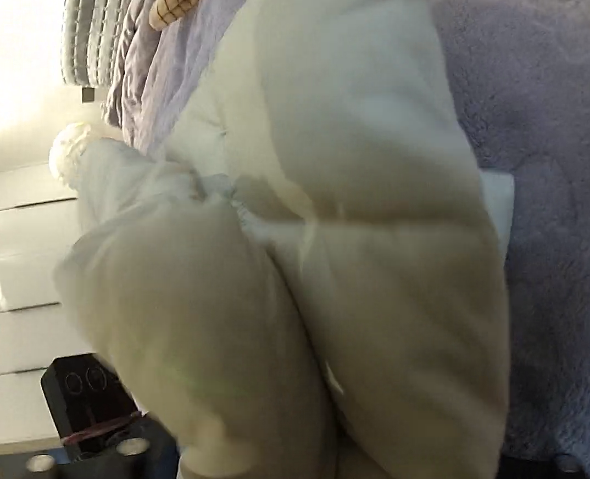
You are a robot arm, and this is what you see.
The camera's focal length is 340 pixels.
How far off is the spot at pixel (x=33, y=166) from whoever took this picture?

1.93 metres

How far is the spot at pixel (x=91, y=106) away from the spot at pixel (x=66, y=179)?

0.50 metres

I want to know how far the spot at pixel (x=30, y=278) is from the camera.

1.61 metres

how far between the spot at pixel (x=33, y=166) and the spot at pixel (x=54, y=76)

0.92 metres

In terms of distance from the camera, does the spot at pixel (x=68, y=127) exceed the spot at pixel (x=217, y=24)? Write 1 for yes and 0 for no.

1

